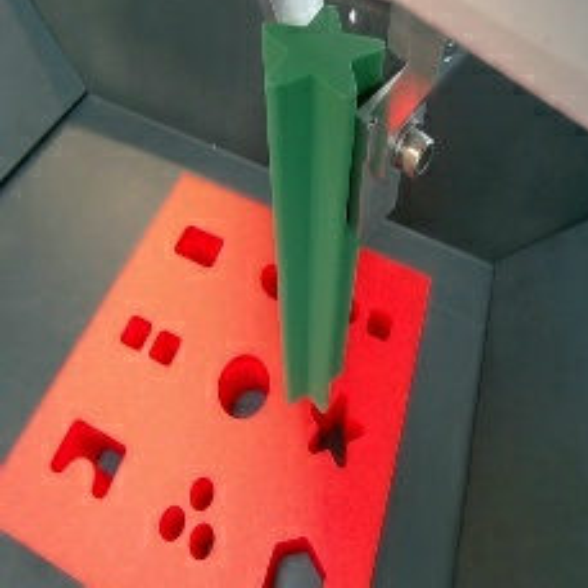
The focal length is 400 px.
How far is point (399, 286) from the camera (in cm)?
32.0
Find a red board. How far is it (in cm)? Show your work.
Position in the image: (152, 455)
Endpoints: (76, 352), (389, 487)
Size in pixels = √((389 − 76)² + (487 − 352)²) = 341 px
Real size ≈ 22.8 cm
Depth = focal length × real size / size in pixels = 400 × 22.8 / 341 = 26.7 cm
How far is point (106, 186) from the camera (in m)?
0.419
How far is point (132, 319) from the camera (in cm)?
29.8
